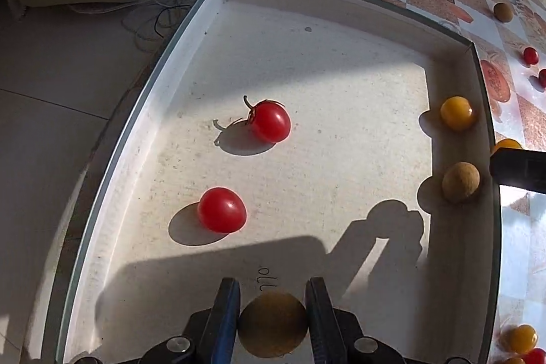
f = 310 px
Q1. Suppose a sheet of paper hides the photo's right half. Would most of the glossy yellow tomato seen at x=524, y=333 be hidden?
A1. Yes.

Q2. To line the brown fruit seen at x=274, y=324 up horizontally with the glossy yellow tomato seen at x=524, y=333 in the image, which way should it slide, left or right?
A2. Right.

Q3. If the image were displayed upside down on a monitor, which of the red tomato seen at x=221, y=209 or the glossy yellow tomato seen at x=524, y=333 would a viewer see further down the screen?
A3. The red tomato.

